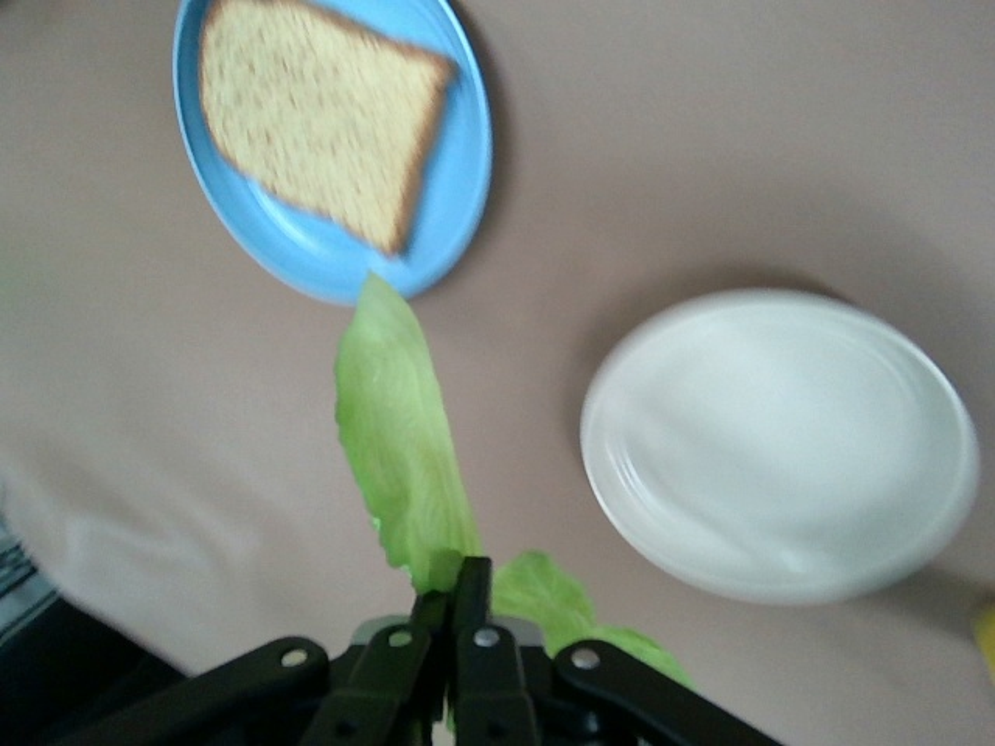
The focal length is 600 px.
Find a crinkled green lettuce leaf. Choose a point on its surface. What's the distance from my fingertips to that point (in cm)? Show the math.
Where the fingertips would meet: at (461, 594), depth ~ 16.4 cm
Crinkled green lettuce leaf: at (392, 420), depth ~ 15.2 cm
Forward = object depth - fingertip depth = 15.2 - 16.4 = -1.2 cm
Right of the fingertips ~ -1.7 cm
Down from the fingertips ~ -4.8 cm
Total distance = sqrt(forward**2 + right**2 + down**2) = sqrt((-1.2)**2 + (-1.7)**2 + (-4.8)**2) = 5.2 cm
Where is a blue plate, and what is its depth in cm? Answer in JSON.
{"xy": [302, 247], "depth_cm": 41.4}
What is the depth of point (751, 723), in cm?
49.7
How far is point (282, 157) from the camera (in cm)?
37.8
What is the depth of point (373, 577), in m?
0.579
